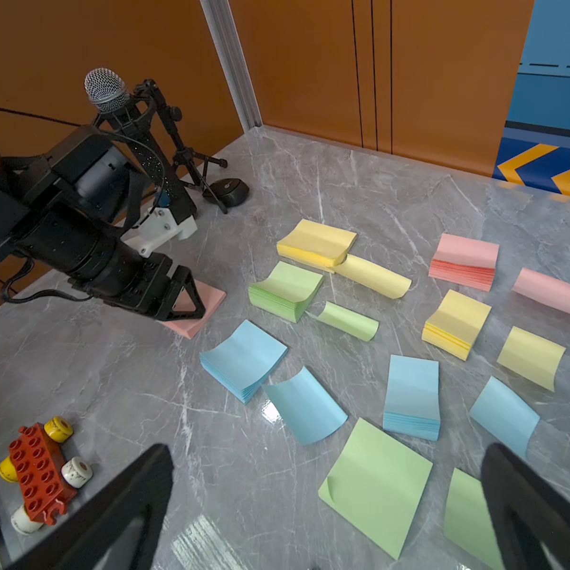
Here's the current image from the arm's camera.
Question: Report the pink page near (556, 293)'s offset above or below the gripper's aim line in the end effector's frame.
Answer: 95 mm down.

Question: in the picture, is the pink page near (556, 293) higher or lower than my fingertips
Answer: Higher.

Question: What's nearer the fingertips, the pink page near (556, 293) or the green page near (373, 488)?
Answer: The green page.

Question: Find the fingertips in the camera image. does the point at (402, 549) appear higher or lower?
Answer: Lower.

